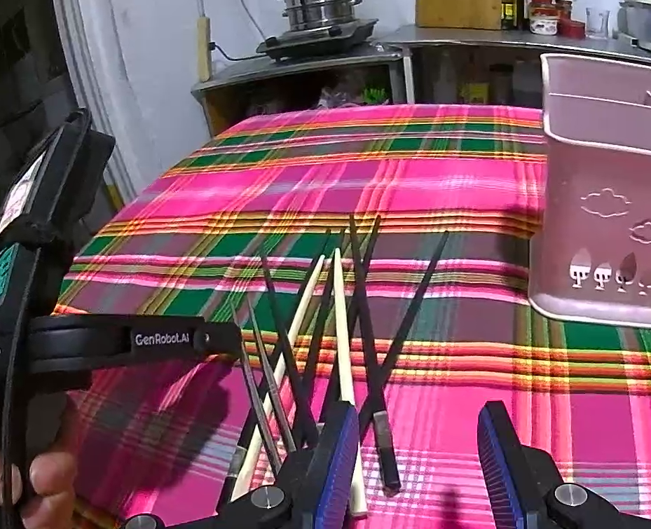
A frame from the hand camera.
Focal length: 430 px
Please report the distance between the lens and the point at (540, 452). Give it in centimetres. roughly 8.3 cm
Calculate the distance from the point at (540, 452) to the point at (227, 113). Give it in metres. roughly 1.653 m
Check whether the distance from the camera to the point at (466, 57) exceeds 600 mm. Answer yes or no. yes
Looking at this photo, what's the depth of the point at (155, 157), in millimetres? roughly 1353 mm
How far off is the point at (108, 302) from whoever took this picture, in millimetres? roughly 348 mm
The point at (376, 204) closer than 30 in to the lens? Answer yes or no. yes
